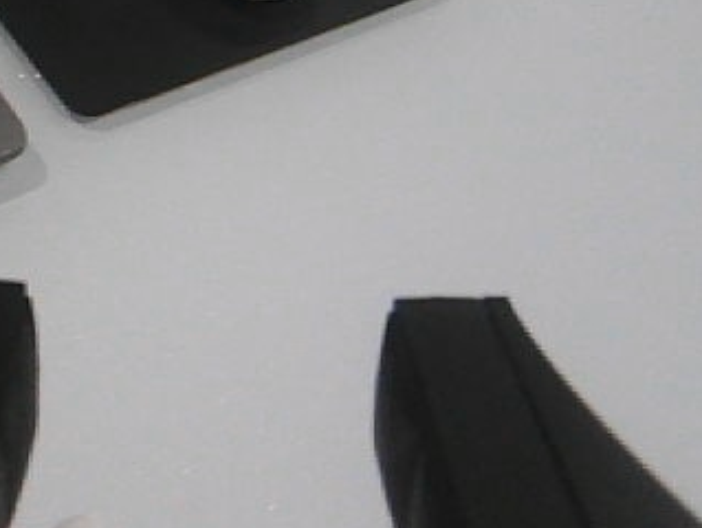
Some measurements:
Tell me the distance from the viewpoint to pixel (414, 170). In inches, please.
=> 17 inches.
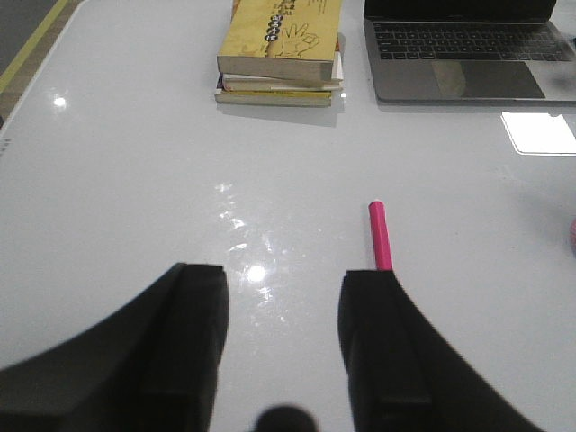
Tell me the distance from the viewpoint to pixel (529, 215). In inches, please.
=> 19 inches.
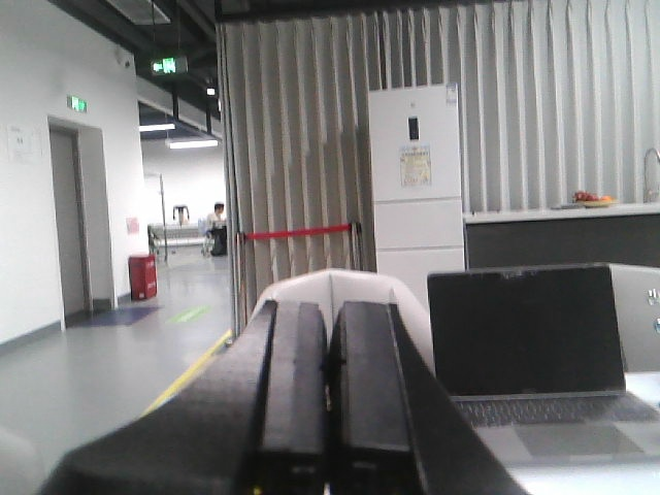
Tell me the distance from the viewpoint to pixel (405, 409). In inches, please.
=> 3 inches.
